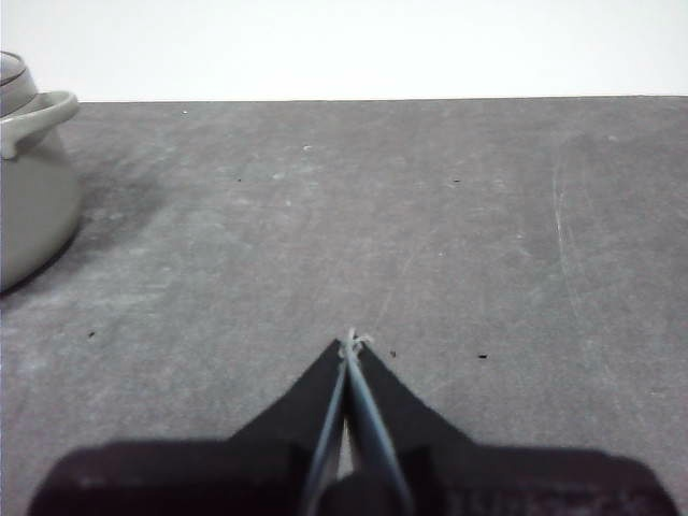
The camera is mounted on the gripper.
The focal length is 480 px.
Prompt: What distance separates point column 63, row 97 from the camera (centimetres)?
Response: 34.8 centimeters

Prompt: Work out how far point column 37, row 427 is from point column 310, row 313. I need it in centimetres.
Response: 16.3 centimeters

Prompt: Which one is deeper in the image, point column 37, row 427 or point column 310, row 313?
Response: Point column 310, row 313

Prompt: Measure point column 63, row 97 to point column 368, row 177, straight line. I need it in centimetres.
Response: 27.1 centimeters

